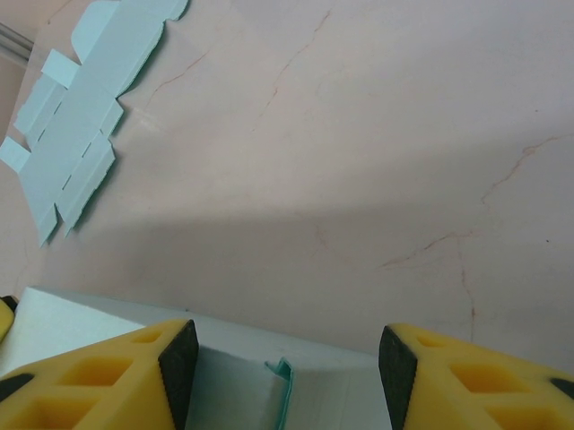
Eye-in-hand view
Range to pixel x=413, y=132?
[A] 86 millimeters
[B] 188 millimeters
[B]
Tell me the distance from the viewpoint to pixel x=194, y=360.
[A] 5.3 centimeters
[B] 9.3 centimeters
[B]
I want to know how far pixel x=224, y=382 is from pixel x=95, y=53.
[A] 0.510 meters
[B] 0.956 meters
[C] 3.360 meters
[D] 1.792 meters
[A]
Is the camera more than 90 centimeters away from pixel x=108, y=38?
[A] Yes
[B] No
[B]
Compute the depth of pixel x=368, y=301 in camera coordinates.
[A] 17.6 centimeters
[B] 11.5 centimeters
[A]
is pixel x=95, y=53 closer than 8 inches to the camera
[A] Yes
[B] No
[B]
